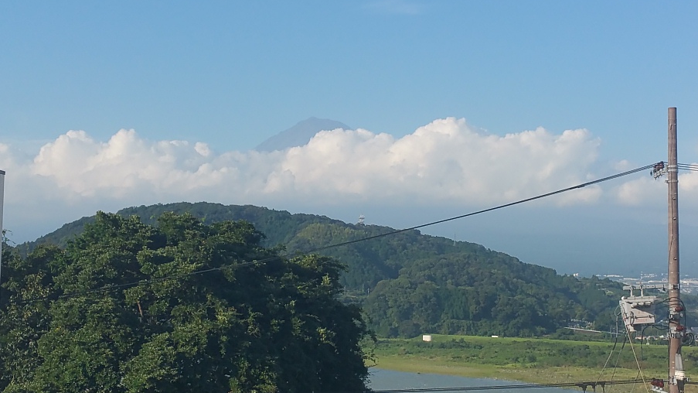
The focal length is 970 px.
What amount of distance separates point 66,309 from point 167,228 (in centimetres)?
474

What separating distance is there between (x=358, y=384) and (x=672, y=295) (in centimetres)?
1744

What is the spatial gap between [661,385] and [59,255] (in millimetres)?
20876

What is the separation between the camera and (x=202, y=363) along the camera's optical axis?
25.0 m

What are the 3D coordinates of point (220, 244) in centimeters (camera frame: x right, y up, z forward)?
(-378, -144, 2874)

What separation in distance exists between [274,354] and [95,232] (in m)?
7.61

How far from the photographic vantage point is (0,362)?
26.8 meters

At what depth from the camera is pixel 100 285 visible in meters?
27.5

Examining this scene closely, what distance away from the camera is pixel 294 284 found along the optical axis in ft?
96.5

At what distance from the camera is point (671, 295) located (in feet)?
42.6

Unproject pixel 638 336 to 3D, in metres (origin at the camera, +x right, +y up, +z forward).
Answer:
(4.26, -2.06, 14.10)

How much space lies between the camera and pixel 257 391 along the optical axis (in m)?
23.9

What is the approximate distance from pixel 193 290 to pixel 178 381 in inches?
140

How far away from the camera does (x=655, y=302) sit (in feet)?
44.0

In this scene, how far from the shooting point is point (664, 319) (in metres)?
13.6

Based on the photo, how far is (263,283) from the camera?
95.9 ft

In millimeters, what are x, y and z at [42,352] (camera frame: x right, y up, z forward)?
(-8137, -4154, 25944)
